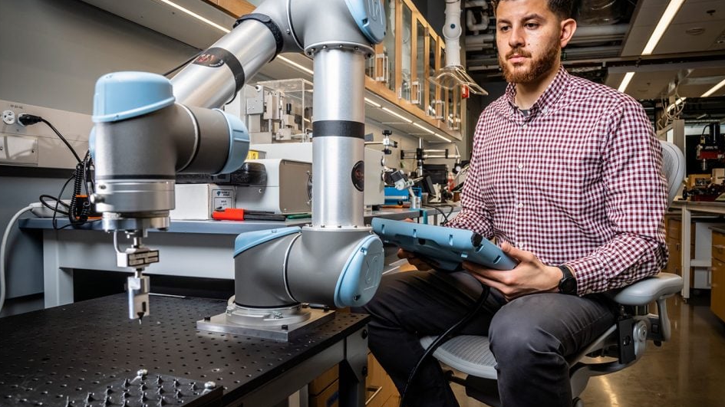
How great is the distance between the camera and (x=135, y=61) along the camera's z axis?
5.70ft

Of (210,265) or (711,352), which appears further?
(711,352)

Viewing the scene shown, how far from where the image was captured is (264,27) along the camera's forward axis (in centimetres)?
79

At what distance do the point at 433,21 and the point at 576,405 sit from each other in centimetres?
438

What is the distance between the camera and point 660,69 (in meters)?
6.28

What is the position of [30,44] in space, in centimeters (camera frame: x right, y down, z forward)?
(-94, -45, 143)

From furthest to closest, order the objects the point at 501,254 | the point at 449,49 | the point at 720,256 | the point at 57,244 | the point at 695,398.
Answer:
the point at 449,49 → the point at 720,256 → the point at 695,398 → the point at 57,244 → the point at 501,254

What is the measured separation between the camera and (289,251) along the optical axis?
76cm

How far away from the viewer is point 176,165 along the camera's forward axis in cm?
62

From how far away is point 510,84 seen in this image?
1.41 meters

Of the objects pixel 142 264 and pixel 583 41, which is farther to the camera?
pixel 583 41

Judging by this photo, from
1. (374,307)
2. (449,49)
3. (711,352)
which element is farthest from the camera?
(449,49)

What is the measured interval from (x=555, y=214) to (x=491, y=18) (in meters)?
5.33

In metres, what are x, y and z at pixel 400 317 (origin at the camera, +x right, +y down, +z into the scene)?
(0.09, 0.26, 1.13)

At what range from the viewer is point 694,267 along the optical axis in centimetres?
418

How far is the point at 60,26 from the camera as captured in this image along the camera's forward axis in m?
1.51

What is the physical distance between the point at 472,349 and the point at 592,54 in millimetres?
6297

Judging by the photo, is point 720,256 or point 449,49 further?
point 449,49

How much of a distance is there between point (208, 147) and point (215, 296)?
76 cm

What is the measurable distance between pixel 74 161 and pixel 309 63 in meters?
0.99

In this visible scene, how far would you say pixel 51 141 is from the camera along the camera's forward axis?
1.43m

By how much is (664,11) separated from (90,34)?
4.87 m

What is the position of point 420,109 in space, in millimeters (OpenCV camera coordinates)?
(434, -695, 3704)
